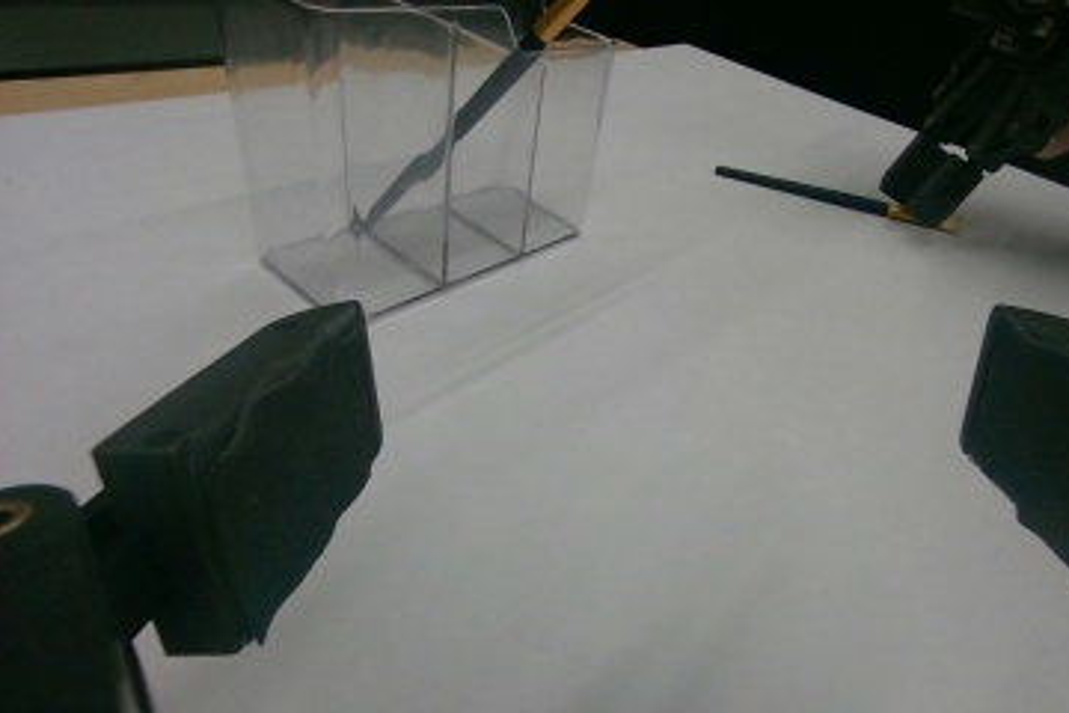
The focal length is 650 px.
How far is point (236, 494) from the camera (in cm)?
6.1
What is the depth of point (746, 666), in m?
0.154
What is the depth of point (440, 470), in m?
0.182
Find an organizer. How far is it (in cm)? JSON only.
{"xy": [357, 75], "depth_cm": 17.8}
